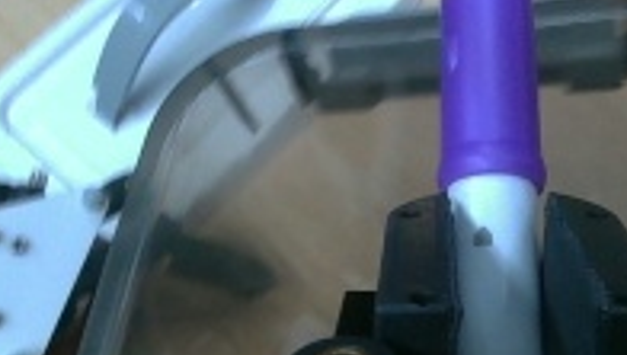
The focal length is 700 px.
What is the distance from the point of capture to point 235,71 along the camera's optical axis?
198 millimetres

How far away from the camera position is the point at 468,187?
10.5 centimetres

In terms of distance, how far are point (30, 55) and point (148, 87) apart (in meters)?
0.089

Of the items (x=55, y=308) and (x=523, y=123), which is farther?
(x=55, y=308)

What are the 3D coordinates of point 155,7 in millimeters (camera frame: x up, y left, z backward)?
(84, 76, -372)

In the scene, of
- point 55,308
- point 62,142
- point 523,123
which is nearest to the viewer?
point 523,123

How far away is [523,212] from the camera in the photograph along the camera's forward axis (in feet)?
0.328

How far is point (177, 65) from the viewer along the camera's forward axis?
40.1cm

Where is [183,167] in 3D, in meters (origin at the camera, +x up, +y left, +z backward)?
(0.002, 0.033, -0.195)

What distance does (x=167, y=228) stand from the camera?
0.187 m

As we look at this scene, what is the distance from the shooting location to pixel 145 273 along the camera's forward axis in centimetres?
17.3

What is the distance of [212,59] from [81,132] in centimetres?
21.5

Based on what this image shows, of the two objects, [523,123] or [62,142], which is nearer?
[523,123]

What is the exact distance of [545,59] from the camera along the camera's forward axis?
186 millimetres

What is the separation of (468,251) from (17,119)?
1.211ft

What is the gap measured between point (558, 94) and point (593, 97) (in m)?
0.010

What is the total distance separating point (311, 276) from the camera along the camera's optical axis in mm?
295

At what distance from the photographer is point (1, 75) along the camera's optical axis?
0.438 m

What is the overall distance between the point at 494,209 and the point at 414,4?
0.292 meters

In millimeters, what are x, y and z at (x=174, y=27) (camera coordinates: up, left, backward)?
(84, 75, -417)

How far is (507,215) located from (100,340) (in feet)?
0.338

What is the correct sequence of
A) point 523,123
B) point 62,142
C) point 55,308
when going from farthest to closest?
point 62,142
point 55,308
point 523,123
